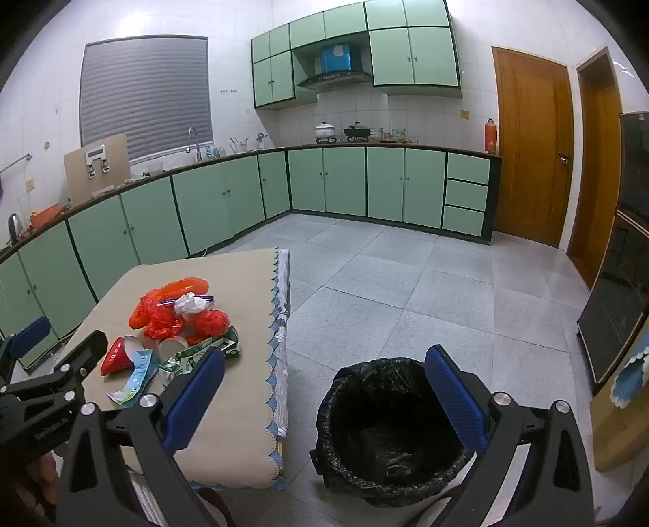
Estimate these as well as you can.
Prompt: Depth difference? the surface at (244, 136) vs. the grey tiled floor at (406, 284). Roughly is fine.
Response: 4 feet

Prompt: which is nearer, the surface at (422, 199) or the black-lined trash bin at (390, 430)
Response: the black-lined trash bin at (390, 430)

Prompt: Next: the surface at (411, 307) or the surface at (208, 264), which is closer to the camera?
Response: the surface at (208, 264)

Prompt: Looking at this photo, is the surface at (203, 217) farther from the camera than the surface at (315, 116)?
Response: no

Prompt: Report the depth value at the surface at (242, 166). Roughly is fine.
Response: 7 feet

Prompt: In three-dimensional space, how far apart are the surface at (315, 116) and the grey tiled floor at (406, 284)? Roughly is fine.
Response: 8 feet

